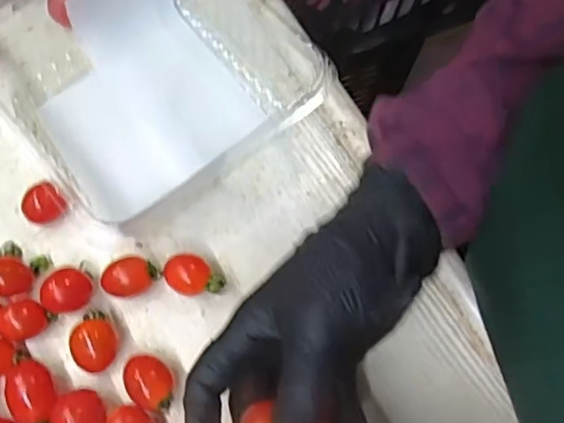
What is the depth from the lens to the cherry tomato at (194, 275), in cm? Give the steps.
Opposite edges: (162, 275), (223, 275)
True span across the line of sight ≈ 3.6 cm
Span in the image = 223 - 162 = 61 px
Focal length ≈ 620 px
Depth = focal length · true span / span in the image = 620 · 3.6 / 61 = 36.6 cm
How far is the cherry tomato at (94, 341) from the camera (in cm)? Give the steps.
Opposite edges: (95, 316), (95, 374)
True span across the line of sight ≈ 3.3 cm
Span in the image = 374 - 316 = 58 px
Depth = focal length · true span / span in the image = 620 · 3.3 / 58 = 35.3 cm
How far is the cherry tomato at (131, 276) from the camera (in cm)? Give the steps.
Opposite edges: (100, 276), (155, 276)
True span across the line of sight ≈ 3.3 cm
Span in the image = 155 - 100 = 55 px
Depth = focal length · true span / span in the image = 620 · 3.3 / 55 = 37.2 cm
